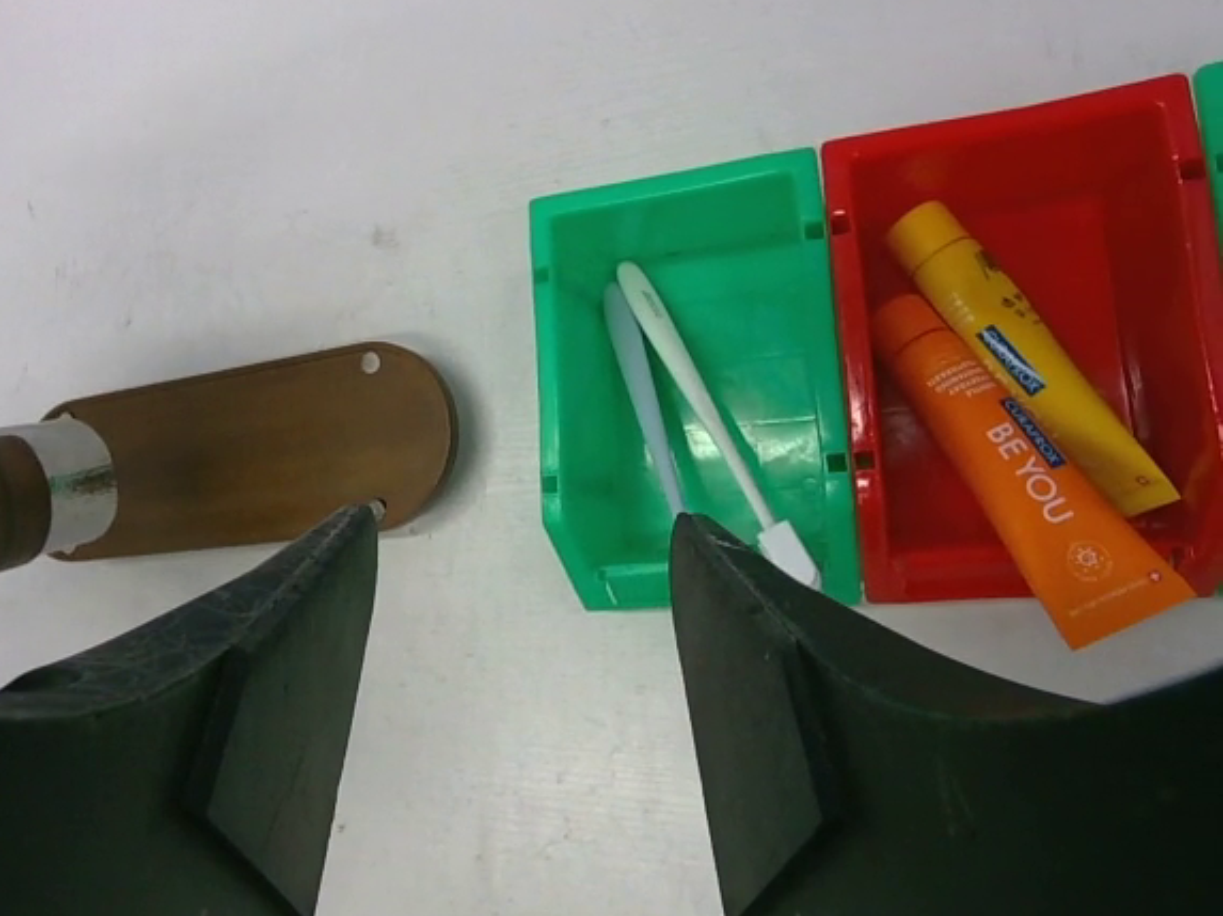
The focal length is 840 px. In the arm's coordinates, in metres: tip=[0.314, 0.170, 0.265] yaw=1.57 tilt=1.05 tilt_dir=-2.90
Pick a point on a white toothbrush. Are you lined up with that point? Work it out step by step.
White toothbrush: pixel (664, 340)
Spot straight below the gripper: (739, 538)
Error right in the picture ≈ -0.027 m
Error up in the picture ≈ 0.090 m
Picture right, in the arm's axes = (cos(yaw), sin(yaw)) = (cos(1.57), sin(1.57)) = (0.001, 1.000)
Picture up, in the arm's axes = (-sin(yaw), cos(yaw)) = (-1.000, 0.001)
Move = error right · picture right + error up · picture up = -0.027 · (0.001, 1.000) + 0.090 · (-1.000, 0.001) = (-0.090, -0.027) m
New position = tip + move = (0.314, 0.170) + (-0.090, -0.027) = (0.224, 0.143) m
Distance to move = √((-0.090)² + (-0.027)²) = 0.094 m
Lined up (within 0.02 m)? 0.094 ≥ 0.02, so no
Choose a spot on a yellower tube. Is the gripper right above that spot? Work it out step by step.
Yellower tube: pixel (955, 272)
Spot straight below the gripper: (739, 538)
Error right in the picture ≈ 0.095 m
Error up in the picture ≈ 0.108 m
Picture right, in the arm's axes = (cos(yaw), sin(yaw)) = (cos(1.57), sin(1.57)) = (0.001, 1.000)
Picture up, in the arm's axes = (-sin(yaw), cos(yaw)) = (-1.000, 0.001)
Move = error right · picture right + error up · picture up = 0.095 · (0.001, 1.000) + 0.108 · (-1.000, 0.001) = (-0.108, 0.095) m
New position = tip + move = (0.314, 0.170) + (-0.108, 0.095) = (0.206, 0.265) m
Distance to move = √((-0.108)² + 0.095²) = 0.144 m
Lined up (within 0.02 m)? 0.144 ≥ 0.02, so no
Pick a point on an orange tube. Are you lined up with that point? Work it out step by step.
Orange tube: pixel (1098, 577)
Spot straight below the gripper: (739, 538)
Error right in the picture ≈ 0.132 m
Error up in the picture ≈ -0.014 m
Picture right, in the arm's axes = (cos(yaw), sin(yaw)) = (cos(1.57), sin(1.57)) = (0.001, 1.000)
Picture up, in the arm's axes = (-sin(yaw), cos(yaw)) = (-1.000, 0.001)
Move = error right · picture right + error up · picture up = 0.132 · (0.001, 1.000) + (-0.014) · (-1.000, 0.001) = (0.014, 0.132) m
New position = tip + move = (0.314, 0.170) + (0.014, 0.132) = (0.328, 0.302) m
Distance to move = √(0.014² + 0.132²) = 0.133 m
Lined up (within 0.02 m)? 0.133 ≥ 0.02, so no
